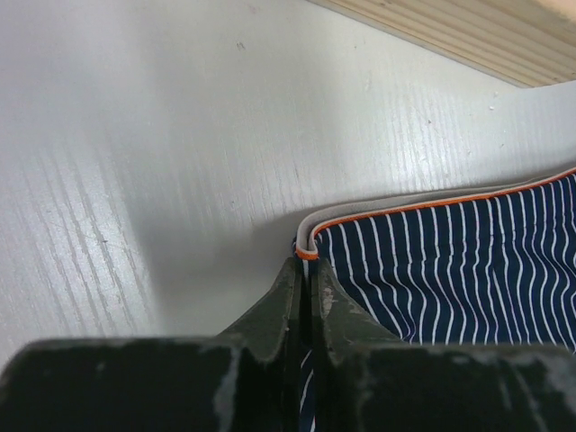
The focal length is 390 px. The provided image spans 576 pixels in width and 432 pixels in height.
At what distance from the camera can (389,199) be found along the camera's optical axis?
0.530 feet

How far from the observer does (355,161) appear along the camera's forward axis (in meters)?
0.156

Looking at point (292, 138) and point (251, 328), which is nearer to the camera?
point (251, 328)

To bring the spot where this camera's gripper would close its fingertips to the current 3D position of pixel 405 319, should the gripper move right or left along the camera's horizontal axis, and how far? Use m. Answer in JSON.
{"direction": "right", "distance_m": 0.042}

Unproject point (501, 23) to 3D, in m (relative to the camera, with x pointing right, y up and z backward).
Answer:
(0.072, 0.065, -0.125)

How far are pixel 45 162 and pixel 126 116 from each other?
1.12 inches

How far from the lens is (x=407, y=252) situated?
0.160 metres

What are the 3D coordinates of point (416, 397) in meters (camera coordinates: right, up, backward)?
(0.010, -0.015, -0.031)

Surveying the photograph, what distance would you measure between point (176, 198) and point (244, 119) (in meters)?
0.037

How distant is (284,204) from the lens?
0.492ft

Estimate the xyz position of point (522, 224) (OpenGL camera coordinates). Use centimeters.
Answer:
(11.0, -0.4, -17.5)

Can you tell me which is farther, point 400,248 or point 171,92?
point 400,248

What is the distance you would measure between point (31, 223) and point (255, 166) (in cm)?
7.4

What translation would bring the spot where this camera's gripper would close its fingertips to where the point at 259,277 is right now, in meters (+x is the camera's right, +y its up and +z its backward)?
(-0.018, -0.005, -0.001)

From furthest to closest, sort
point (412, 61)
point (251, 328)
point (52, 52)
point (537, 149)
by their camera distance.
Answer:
point (537, 149) > point (412, 61) > point (52, 52) > point (251, 328)

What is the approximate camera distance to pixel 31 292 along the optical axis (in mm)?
130

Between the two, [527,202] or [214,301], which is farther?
[527,202]

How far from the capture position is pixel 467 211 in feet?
0.542

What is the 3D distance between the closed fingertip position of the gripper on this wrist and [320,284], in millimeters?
38

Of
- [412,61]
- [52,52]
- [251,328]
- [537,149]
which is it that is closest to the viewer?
[251,328]

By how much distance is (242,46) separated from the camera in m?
0.139

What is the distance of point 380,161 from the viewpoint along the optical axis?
159mm

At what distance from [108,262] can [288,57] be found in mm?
97

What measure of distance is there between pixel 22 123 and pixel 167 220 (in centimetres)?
5.2

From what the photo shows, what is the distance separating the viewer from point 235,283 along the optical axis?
148 millimetres

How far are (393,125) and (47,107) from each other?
0.124 meters

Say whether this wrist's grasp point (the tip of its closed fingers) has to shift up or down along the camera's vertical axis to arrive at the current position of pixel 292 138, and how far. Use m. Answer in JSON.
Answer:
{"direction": "up", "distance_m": 0.049}
